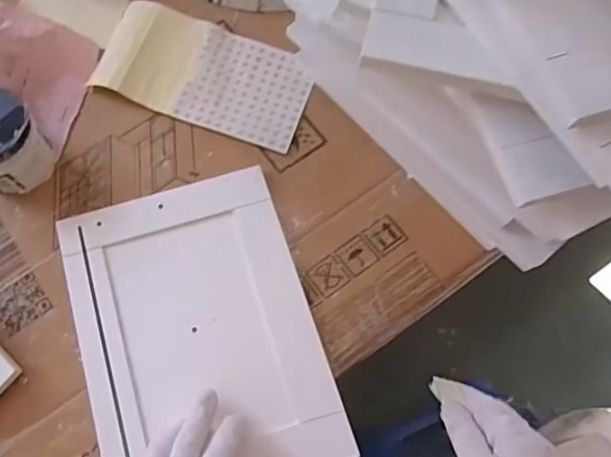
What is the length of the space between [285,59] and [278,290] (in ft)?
0.869

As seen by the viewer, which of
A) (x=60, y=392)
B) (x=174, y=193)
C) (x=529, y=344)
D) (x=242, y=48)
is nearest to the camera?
(x=60, y=392)

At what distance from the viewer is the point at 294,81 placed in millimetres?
569

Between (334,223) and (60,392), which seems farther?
(334,223)

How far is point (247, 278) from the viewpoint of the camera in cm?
48.1

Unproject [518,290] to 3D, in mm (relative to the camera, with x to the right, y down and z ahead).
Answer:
(464, 142, 1256)

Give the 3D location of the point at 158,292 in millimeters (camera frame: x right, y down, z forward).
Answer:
(-142, 62, 470)

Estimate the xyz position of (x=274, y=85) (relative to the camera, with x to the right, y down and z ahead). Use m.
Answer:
(-0.037, -0.157, 0.564)

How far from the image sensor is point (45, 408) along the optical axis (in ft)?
1.431

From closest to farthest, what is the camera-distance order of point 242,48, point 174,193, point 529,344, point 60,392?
point 60,392 < point 174,193 < point 242,48 < point 529,344

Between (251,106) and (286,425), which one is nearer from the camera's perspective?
(286,425)

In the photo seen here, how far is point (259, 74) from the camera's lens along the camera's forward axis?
0.564 metres

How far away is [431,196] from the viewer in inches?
21.27

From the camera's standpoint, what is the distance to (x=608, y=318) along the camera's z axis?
4.176 feet

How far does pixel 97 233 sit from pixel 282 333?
0.674 feet

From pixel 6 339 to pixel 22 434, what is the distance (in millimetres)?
90

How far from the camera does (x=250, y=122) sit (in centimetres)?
54.1

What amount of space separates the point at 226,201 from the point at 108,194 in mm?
124

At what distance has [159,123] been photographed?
0.529m

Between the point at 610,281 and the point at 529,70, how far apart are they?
1.673 meters

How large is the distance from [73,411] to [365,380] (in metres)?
0.789

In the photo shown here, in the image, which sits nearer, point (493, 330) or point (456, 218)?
point (456, 218)

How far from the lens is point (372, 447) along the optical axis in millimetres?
1109
